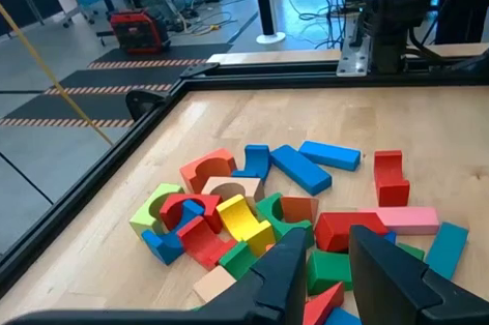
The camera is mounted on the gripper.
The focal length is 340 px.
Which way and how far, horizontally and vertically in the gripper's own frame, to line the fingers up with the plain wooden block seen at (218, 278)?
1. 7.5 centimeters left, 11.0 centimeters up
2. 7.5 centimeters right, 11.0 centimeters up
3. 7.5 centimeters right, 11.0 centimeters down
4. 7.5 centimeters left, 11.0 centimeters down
4

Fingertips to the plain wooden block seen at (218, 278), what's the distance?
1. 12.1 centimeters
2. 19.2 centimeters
2

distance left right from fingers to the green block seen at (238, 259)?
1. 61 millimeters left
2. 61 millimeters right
1

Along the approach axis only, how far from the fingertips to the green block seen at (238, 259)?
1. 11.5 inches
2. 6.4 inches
2

